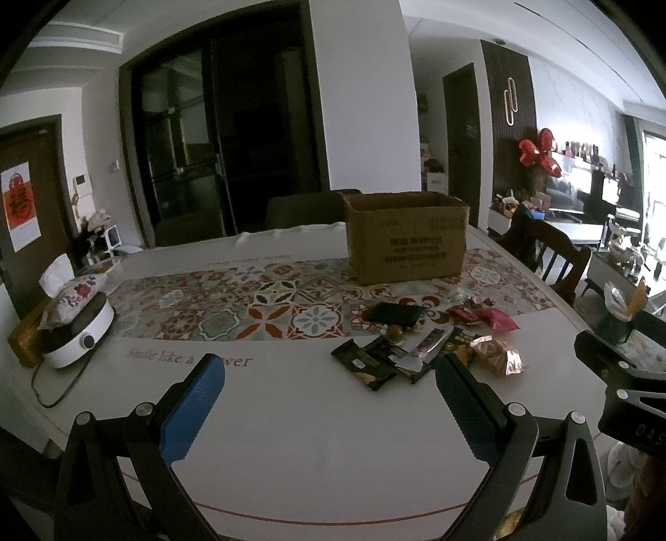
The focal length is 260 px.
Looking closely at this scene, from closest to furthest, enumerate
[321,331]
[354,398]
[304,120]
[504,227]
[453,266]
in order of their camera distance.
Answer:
1. [354,398]
2. [321,331]
3. [453,266]
4. [304,120]
5. [504,227]

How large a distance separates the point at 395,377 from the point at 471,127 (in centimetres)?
322.0

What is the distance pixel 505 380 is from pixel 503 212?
7.813ft

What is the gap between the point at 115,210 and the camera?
4.957 ft

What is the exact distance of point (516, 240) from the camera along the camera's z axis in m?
0.699

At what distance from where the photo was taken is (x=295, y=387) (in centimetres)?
30.0

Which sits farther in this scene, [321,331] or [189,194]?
[189,194]

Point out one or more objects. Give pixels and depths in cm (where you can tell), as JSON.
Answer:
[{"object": "white round cooker", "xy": [77, 333]}, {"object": "bare white tabletop", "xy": [291, 437], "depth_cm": 23.8}, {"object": "patterned runner", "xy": [250, 308], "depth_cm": 46.6}, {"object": "floral tissue cover", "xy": [73, 298]}]

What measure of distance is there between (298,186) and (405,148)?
2.496ft

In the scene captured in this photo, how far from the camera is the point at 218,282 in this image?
57.8cm

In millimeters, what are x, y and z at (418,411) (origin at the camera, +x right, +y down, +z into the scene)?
(99, 144, 248)

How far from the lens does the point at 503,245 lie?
0.727 m

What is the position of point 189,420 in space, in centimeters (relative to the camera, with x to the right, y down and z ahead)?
(-5.0, 4.8, 7.1)

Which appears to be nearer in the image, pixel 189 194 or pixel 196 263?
pixel 196 263

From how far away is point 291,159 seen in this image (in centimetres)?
157.4

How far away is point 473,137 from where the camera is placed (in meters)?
2.325

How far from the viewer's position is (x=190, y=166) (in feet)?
5.037

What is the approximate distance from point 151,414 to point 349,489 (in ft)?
0.678
